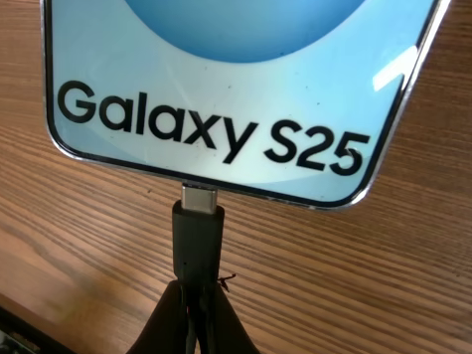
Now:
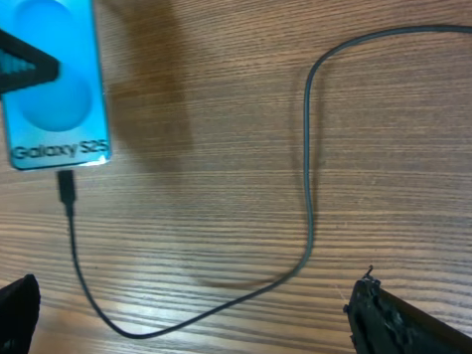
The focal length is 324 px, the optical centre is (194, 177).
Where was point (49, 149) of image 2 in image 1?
moved
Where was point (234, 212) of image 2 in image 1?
[409, 245]
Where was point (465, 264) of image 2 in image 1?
out of view
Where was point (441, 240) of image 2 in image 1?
out of view
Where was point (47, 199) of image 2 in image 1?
hidden
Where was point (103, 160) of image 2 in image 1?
moved
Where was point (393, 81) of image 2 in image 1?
out of view
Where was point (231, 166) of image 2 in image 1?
[433, 182]
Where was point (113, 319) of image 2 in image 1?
hidden
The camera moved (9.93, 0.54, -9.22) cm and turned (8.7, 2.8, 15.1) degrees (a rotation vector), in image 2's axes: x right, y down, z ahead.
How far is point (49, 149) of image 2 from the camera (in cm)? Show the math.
Match in image 1: it moved, so can't triangulate
Depth ≈ 22.5 cm
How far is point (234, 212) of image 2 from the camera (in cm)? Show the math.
Match in image 1: (409, 245)
Lens distortion: small
With the camera's turn undone = (409, 245) rotated by (-8.7, -2.8, -15.1) degrees = (410, 237)
Shift in x = 410 - 234 = 176 px
Pixels from centre = 410 - 194 = 216 px
Depth = (focal length × move right - pixels from centre × move ahead) / shift = (324 × 9.93 - 216 × (-9.22)) / 176 = (3217.32 - (-1991.52)) / 176 = 5208.84 / 176 = 29.6 cm
